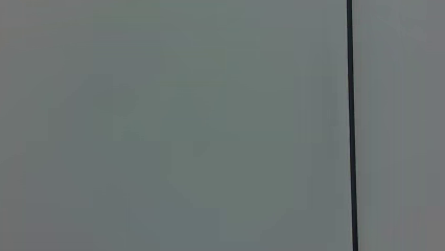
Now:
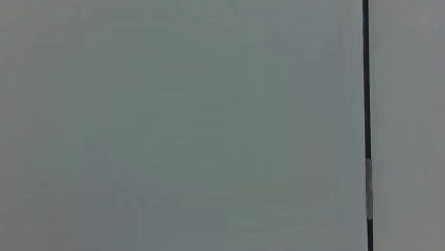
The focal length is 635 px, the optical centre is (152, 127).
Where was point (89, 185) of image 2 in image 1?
out of view
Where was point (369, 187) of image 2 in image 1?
out of view
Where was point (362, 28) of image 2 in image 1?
[350, 133]
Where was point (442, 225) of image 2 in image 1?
out of view
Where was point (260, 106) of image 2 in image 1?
[253, 202]
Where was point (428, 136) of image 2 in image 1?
[413, 238]
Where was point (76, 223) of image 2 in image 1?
out of view
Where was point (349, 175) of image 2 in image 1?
out of view
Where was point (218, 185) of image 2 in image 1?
out of view
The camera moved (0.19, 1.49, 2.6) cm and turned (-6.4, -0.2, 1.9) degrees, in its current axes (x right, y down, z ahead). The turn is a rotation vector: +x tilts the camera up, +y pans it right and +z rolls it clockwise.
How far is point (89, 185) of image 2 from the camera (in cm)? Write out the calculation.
Same point in image 1: out of view, so can't triangulate
Depth ≈ 50.2 cm
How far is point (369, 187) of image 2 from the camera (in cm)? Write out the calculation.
Same point in image 1: out of view, so can't triangulate
Depth ≈ 43.3 cm
